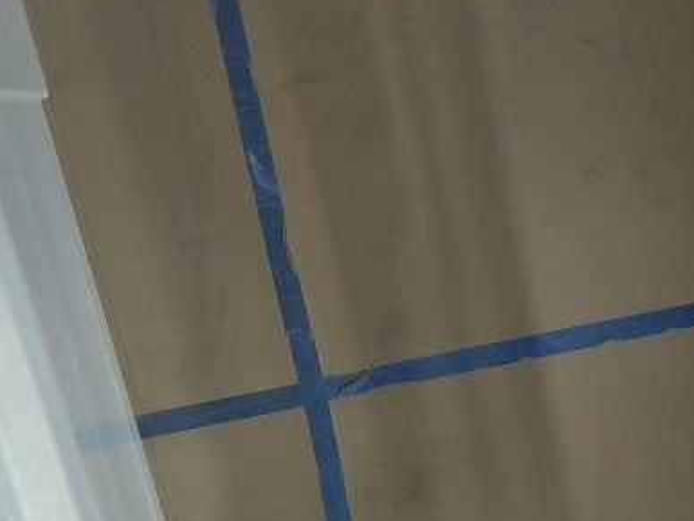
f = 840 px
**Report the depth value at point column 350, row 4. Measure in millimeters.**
~314mm

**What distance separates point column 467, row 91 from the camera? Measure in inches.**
~12.6in

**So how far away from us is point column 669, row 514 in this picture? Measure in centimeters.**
~35.1cm

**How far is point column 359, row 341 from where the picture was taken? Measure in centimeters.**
~33.5cm

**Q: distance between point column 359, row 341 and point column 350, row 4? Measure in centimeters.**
~12.9cm

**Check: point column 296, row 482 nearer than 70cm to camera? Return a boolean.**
True

